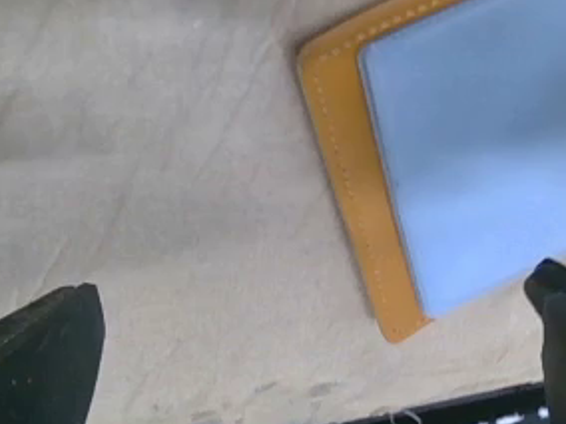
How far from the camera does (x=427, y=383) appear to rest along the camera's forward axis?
10.86 inches

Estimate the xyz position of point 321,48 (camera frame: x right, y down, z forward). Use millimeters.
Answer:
(8, -33, 173)

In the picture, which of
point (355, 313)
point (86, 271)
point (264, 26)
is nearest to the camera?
point (264, 26)

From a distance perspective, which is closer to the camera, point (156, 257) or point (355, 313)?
point (156, 257)

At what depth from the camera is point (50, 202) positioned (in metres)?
0.18

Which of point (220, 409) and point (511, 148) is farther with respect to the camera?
point (220, 409)

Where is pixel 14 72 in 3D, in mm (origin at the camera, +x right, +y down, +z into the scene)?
(-49, -26, 160)

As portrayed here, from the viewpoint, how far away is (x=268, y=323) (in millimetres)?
229

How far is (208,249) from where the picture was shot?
0.672 feet

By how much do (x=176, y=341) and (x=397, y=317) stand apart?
2.39 inches

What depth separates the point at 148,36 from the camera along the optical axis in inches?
6.48

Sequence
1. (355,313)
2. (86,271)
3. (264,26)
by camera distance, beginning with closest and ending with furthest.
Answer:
(264,26) → (86,271) → (355,313)

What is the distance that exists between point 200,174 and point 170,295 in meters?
0.04

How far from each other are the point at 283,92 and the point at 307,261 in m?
0.05

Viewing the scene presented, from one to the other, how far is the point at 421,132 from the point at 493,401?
0.461 feet

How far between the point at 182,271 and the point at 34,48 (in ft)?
0.22

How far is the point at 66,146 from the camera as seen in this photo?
0.17m

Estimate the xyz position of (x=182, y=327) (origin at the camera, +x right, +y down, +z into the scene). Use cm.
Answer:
(-2.4, 2.8, 21.8)

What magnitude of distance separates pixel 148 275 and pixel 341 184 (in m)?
0.05

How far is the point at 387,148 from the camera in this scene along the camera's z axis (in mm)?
193

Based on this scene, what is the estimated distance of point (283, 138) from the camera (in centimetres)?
19.2

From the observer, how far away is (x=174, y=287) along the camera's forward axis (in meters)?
0.21
